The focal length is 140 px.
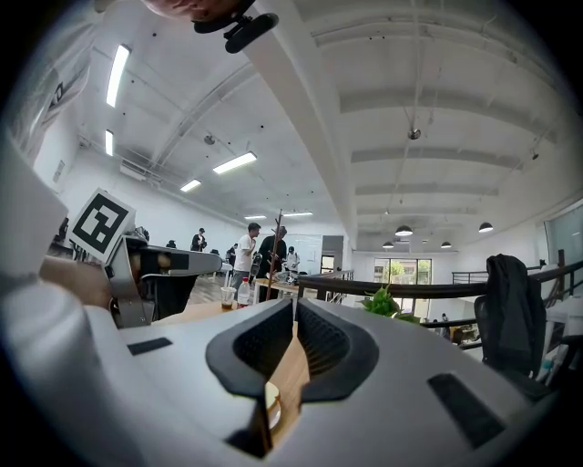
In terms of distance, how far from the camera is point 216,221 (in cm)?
598.2

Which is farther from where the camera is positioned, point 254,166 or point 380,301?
point 254,166

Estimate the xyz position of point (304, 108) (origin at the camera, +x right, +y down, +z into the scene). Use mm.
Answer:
(79, -910, 805)

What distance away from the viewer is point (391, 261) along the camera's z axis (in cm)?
559.1

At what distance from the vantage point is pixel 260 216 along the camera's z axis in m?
6.571

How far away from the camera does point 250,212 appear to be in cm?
688.5

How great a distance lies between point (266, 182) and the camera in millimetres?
4673

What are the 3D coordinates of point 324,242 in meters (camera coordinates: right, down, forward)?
(1.348, 0.435, 5.920)

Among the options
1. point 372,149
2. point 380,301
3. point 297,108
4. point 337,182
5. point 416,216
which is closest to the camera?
point 380,301

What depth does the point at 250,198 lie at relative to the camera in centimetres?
595.4

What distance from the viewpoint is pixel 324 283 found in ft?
2.781

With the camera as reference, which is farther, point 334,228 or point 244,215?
point 244,215

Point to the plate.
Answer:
[271, 405]

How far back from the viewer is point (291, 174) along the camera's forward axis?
4130 millimetres

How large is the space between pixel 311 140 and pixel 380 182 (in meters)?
3.805

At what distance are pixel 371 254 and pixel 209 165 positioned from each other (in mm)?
7526

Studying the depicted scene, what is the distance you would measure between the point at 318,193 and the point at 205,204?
15.820 feet

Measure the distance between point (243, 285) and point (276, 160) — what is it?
365.7 cm
